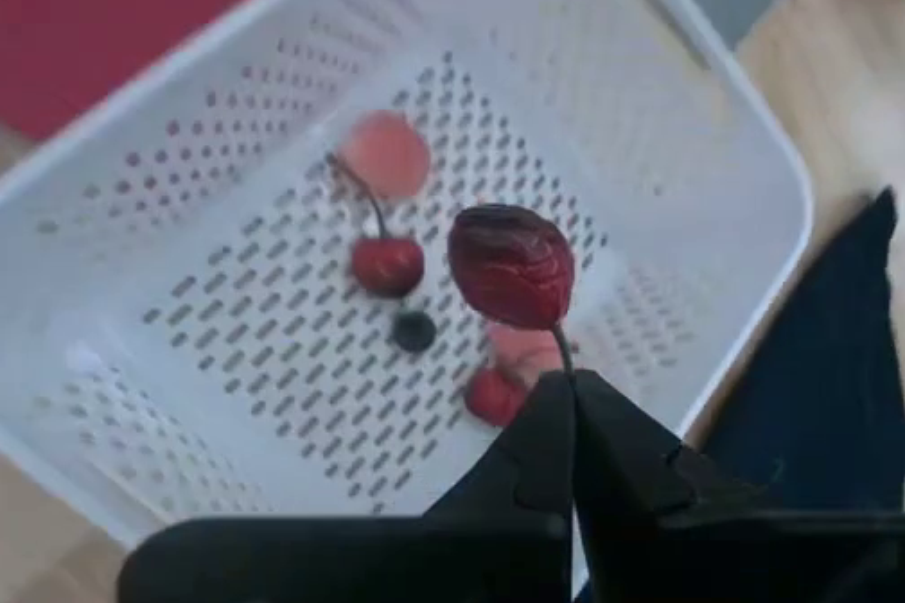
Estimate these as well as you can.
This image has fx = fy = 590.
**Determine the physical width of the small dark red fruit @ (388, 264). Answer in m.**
0.025 metres

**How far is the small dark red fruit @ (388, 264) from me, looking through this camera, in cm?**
20.7 centimetres

